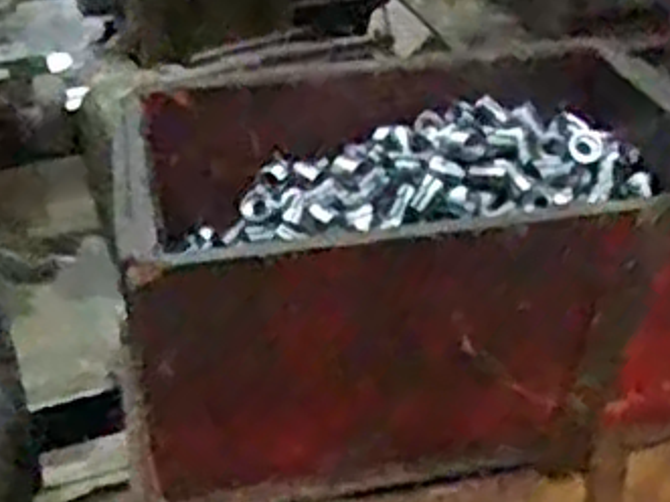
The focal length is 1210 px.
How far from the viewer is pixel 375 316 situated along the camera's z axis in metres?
0.614

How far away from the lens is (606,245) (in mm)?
618

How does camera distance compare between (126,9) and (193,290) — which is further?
(126,9)

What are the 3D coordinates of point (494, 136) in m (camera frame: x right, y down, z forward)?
(0.100, -0.072, 0.758)

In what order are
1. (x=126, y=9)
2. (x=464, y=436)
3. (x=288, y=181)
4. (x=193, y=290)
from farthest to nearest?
1. (x=126, y=9)
2. (x=288, y=181)
3. (x=464, y=436)
4. (x=193, y=290)

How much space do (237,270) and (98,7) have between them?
83.3cm

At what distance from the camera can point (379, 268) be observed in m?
0.600

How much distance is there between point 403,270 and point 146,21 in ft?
2.669

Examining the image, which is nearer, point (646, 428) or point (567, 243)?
point (567, 243)

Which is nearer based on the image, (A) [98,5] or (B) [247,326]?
(B) [247,326]

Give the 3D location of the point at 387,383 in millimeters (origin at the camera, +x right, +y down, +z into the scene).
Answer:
(27, 69, 635)

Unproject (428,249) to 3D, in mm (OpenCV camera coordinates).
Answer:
(46, -1, 598)

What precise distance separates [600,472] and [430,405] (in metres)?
0.122

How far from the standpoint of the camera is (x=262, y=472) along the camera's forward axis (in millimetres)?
649

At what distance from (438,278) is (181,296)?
128 mm

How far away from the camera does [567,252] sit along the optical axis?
614 mm

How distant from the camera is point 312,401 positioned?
2.087 feet

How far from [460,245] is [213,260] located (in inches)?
4.78

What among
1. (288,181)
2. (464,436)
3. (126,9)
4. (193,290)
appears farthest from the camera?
(126,9)

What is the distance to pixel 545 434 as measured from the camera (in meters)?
0.674

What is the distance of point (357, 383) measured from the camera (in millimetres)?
634

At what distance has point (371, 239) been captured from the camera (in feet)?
1.939
